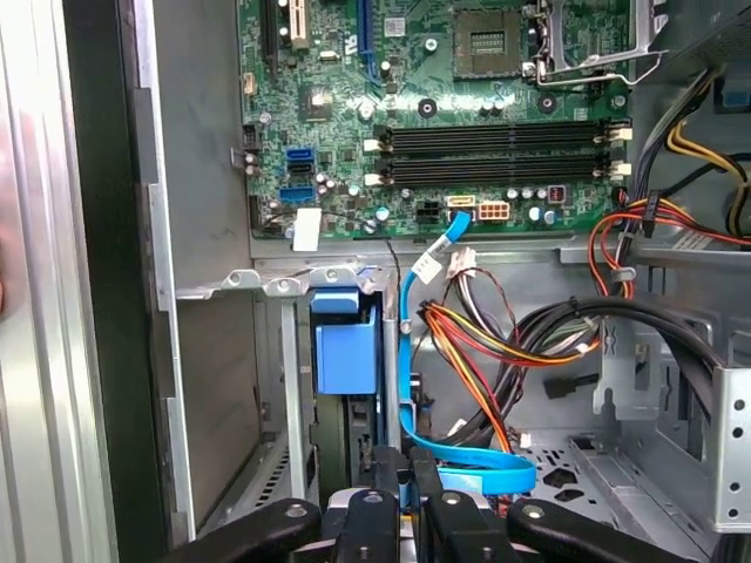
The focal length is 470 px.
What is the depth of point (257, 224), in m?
0.31
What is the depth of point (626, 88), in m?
0.29
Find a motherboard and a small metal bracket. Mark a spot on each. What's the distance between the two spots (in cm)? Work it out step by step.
Motherboard: pixel (397, 114), depth ~ 29.7 cm
Small metal bracket: pixel (731, 405), depth ~ 16.0 cm
Difference across the image ~ 18.8 cm
Depth difference = 29.7 - 16.0 = 13.7 cm
Total distance = sqrt(difference across the image**2 + depth difference**2) = sqrt(18.8**2 + 13.7**2) = 23.3 cm
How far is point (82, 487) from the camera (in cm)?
36.1
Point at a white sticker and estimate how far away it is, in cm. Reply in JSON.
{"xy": [309, 216], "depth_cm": 25.2}
